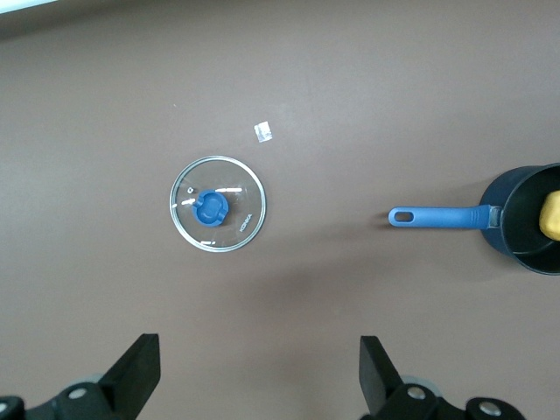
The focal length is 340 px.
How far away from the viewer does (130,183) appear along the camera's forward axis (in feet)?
1.994

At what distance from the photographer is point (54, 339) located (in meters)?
0.660

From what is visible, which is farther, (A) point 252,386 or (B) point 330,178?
(A) point 252,386

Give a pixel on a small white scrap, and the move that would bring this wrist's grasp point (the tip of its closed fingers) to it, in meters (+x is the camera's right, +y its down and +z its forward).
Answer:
[262, 132], offset (-0.024, -0.202, 0.419)

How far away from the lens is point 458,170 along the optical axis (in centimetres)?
57.5

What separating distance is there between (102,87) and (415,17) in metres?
0.539

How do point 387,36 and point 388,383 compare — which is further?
point 387,36

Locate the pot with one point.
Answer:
[523,230]

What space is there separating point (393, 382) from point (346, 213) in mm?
491

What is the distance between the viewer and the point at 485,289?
23.62 inches

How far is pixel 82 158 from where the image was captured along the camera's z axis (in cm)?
60.6

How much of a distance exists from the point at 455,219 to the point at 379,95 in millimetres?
235

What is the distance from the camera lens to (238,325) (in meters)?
0.635

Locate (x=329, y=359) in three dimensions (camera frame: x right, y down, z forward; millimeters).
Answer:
(88, 273, 634)

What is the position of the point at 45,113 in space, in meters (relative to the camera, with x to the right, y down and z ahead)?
(-0.422, -0.179, 0.598)

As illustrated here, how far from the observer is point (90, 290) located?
641 mm

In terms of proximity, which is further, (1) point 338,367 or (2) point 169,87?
(1) point 338,367

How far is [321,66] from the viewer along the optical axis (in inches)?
22.15

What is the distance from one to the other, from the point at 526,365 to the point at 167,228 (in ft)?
2.296
